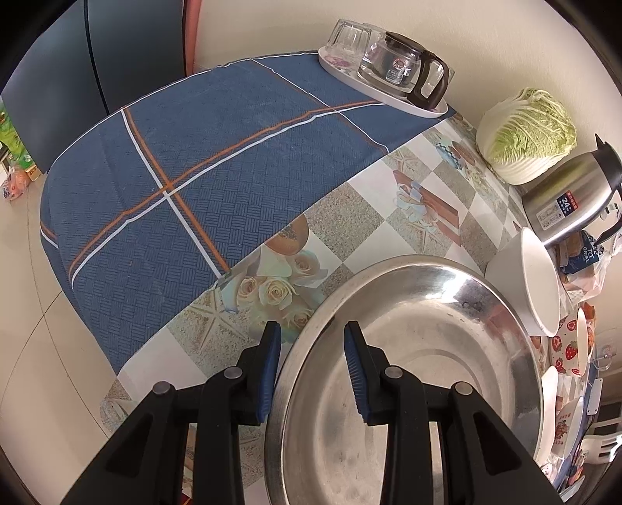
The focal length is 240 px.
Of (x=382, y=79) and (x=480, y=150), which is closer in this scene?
(x=382, y=79)

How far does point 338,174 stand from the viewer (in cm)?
20.7

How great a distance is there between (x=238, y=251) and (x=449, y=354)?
6.85 inches

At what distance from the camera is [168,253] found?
5.81 inches

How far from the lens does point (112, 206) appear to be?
0.480 ft

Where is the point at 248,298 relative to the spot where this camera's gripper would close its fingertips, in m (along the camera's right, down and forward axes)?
(-0.040, -0.014, 0.021)

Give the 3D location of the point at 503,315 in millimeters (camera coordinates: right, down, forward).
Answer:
(160, 40, 146)

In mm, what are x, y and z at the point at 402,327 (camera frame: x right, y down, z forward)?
(62, 41, 149)

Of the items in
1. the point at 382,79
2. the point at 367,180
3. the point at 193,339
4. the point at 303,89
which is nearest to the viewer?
the point at 193,339

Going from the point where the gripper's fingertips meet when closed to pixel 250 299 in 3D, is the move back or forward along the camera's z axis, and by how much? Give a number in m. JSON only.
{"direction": "forward", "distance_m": 0.021}

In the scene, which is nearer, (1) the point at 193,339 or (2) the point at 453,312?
(1) the point at 193,339

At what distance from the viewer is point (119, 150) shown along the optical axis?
6.52 inches

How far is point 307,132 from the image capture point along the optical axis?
0.221 meters

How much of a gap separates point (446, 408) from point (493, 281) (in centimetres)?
19.9

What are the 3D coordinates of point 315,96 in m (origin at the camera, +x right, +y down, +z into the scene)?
(0.007, -0.224, 0.254)

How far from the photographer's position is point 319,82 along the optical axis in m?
0.275

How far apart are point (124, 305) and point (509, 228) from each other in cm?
46.2

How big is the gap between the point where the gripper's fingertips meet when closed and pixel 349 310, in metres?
0.025

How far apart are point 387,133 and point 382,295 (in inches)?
8.76

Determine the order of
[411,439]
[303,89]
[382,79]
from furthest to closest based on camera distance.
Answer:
[382,79], [303,89], [411,439]

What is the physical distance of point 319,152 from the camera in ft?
0.696

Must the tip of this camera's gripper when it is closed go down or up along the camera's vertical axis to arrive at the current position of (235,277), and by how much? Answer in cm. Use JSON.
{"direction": "up", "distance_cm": 2.8}

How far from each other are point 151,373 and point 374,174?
252 mm

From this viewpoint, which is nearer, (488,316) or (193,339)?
(193,339)

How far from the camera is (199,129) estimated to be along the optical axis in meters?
0.194

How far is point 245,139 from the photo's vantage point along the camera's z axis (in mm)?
200

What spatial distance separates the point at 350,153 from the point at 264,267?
0.150 meters
